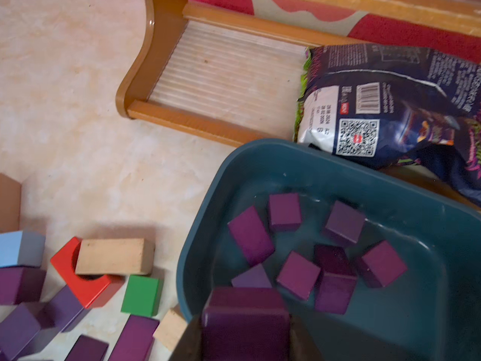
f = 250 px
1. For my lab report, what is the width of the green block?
0.032 metres
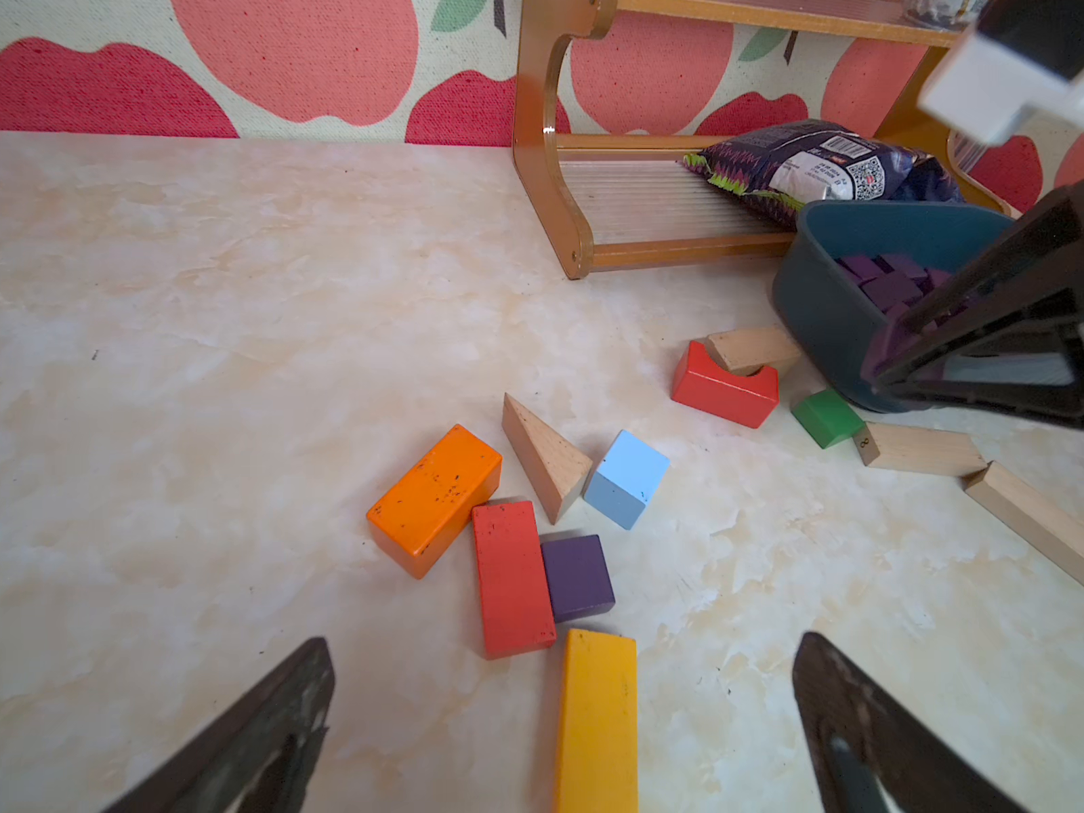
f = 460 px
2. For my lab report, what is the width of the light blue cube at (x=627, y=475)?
0.029 metres
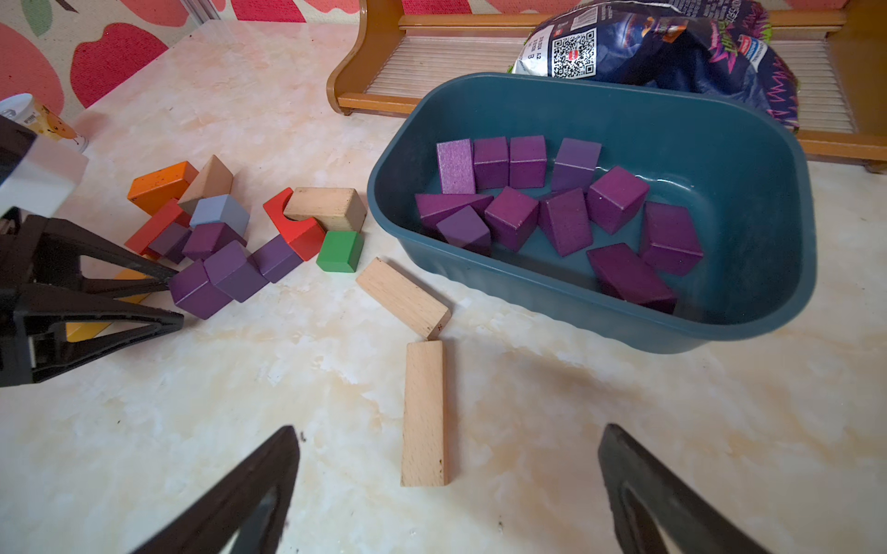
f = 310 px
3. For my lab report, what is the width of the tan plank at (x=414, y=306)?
0.026 metres
